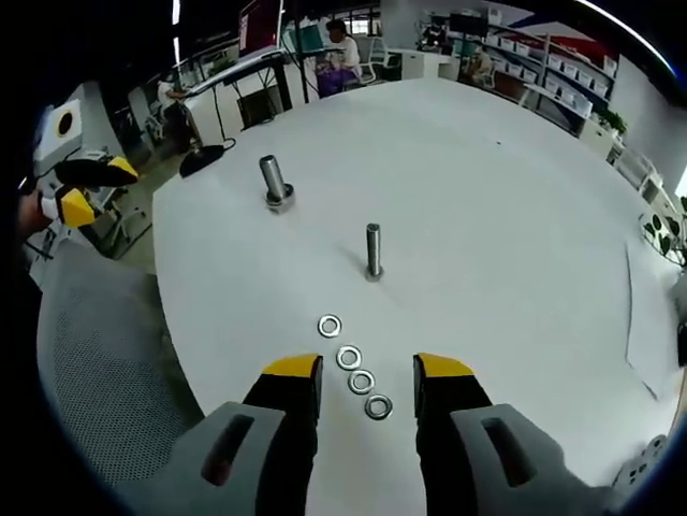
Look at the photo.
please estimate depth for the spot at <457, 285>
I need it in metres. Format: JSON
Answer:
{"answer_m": 0.189}
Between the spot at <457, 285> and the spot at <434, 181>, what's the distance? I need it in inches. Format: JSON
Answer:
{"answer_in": 6.0}
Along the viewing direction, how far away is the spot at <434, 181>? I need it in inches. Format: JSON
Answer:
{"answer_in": 10.8}
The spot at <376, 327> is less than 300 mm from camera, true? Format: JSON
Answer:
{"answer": true}
